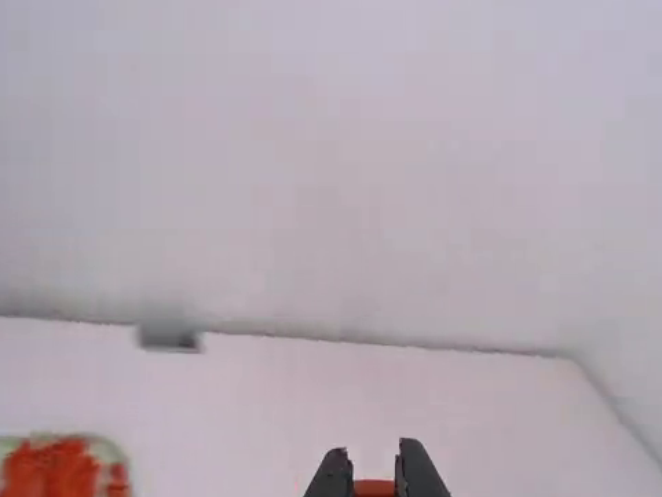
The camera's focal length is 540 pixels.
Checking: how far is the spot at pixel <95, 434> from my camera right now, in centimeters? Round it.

I'd estimate 43 centimeters.

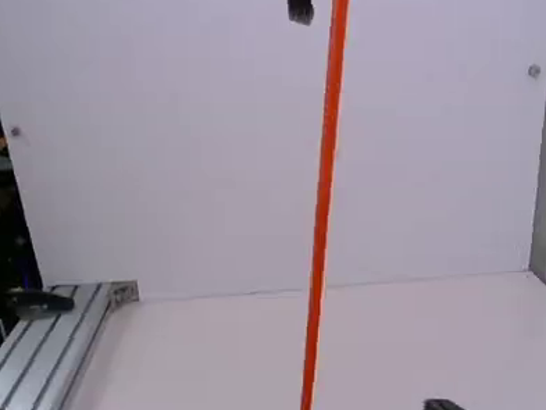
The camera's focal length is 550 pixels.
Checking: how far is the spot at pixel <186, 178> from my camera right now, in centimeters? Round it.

I'd estimate 81 centimeters.

